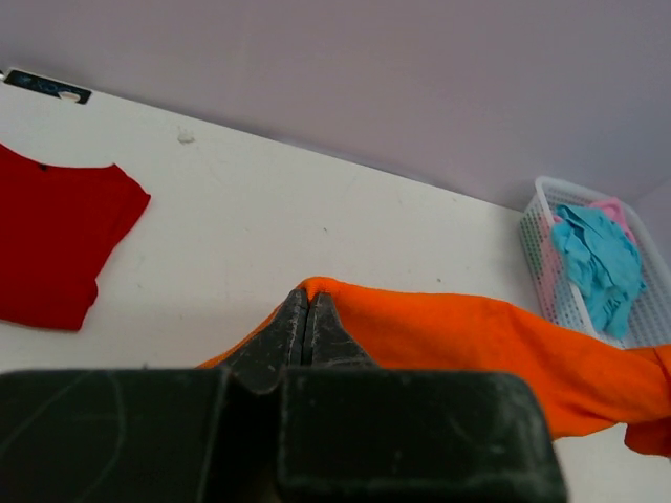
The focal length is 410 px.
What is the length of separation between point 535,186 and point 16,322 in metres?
0.805

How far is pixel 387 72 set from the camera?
614 millimetres

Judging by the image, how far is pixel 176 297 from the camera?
1.685 ft

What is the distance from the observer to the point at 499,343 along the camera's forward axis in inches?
9.34

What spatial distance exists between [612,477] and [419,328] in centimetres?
59.7

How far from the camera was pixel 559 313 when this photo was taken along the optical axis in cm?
67.1

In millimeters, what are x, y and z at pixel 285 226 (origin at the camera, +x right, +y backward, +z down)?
(-64, -630, -44)

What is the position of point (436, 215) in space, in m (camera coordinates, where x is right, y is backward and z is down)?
(0.203, -0.764, -0.075)

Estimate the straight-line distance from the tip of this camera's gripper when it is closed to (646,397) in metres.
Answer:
0.227

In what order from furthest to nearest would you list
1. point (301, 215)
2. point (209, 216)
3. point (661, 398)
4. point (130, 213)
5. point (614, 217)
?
point (614, 217), point (301, 215), point (209, 216), point (130, 213), point (661, 398)

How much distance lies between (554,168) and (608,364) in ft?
2.055

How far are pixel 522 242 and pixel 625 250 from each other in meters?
0.167

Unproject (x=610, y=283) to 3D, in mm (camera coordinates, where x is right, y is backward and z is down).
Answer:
(465, -668, 46)

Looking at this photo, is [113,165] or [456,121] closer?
[113,165]

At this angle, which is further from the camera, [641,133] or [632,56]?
[641,133]

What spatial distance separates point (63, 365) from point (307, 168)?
45.9 centimetres

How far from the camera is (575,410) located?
24.9 cm

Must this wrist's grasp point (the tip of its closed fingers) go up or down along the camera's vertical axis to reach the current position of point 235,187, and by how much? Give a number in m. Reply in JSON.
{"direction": "up", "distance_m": 0.123}

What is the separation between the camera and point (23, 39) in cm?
57.7

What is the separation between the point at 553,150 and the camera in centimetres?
73.2

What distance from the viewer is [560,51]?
580mm

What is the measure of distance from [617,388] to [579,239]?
0.501 m

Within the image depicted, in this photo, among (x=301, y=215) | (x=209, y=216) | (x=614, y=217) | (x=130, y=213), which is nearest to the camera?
(x=130, y=213)

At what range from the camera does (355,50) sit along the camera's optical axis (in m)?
0.587

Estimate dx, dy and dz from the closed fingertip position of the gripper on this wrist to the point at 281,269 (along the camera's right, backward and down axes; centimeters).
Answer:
(-6.0, -43.7, 0.4)

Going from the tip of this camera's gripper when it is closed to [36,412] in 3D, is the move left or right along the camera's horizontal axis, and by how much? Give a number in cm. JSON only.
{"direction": "left", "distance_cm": 1.8}

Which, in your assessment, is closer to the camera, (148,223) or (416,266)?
(148,223)
